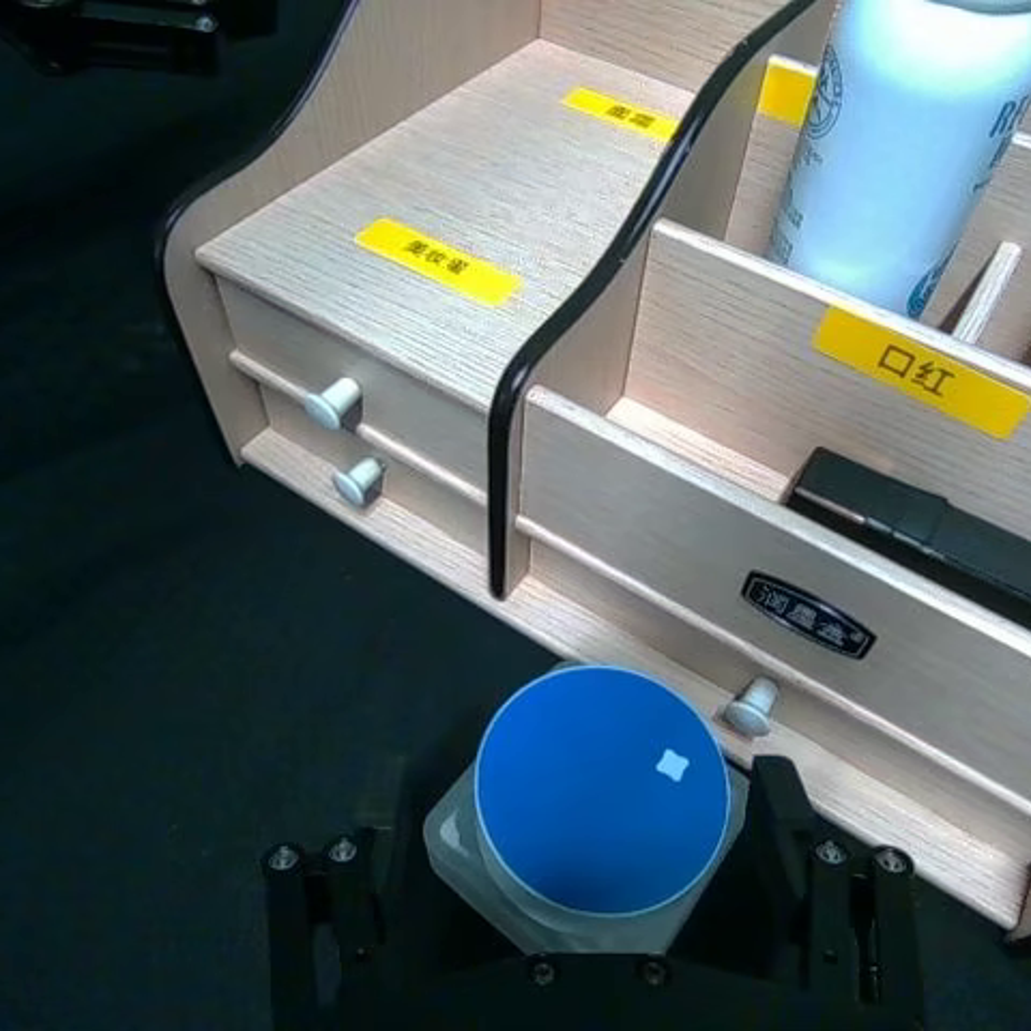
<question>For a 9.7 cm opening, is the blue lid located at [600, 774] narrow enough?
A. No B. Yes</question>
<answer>B</answer>
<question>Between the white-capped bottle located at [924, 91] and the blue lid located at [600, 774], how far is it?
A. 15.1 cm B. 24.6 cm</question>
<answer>A</answer>
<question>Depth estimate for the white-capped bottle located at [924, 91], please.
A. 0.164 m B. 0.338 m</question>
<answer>A</answer>
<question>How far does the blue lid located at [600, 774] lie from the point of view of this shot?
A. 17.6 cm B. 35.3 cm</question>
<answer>A</answer>
